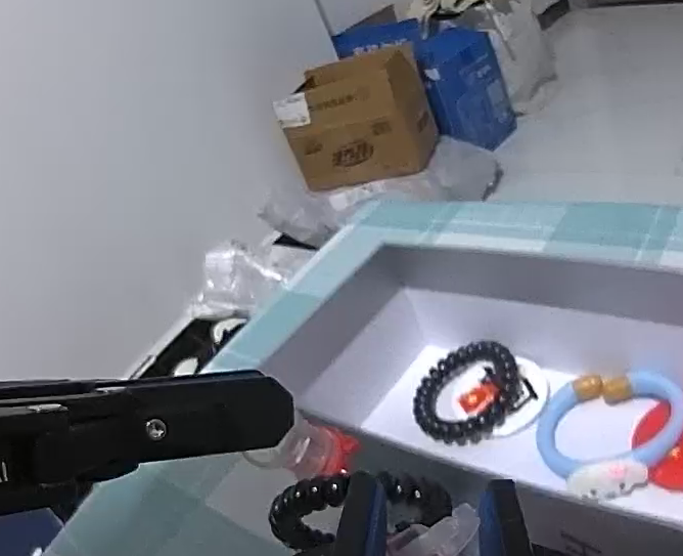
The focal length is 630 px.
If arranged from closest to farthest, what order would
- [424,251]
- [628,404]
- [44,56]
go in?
[628,404], [424,251], [44,56]

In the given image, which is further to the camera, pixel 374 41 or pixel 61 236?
pixel 374 41

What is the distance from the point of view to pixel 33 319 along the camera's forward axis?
997 mm

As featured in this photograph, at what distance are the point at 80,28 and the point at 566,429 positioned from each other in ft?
3.528

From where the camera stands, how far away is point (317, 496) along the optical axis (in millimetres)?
151

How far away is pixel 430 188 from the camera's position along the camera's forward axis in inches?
46.70

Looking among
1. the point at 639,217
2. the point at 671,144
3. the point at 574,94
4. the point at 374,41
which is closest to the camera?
the point at 639,217

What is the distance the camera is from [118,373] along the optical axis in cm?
111.8

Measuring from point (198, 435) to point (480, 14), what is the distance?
1461 mm

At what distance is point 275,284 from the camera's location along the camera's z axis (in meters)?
1.148

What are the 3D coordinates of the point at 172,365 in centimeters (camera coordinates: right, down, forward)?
(-31.5, 15.5, 113.2)

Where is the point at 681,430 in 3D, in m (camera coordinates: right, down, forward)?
(0.116, 0.052, 0.190)

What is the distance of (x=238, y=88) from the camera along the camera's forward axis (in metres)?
1.252

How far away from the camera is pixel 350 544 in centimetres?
9.3

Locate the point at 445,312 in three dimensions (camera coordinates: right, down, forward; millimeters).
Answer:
(47, 16, 282)

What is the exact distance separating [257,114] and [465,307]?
110.7cm

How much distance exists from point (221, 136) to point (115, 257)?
324 mm

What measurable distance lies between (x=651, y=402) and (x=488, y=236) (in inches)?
6.75

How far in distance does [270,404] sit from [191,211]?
3.594ft

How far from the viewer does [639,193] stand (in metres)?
1.094

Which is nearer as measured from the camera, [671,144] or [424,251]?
[424,251]

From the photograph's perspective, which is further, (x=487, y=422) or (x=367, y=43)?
(x=367, y=43)

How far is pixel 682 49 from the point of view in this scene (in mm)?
1613
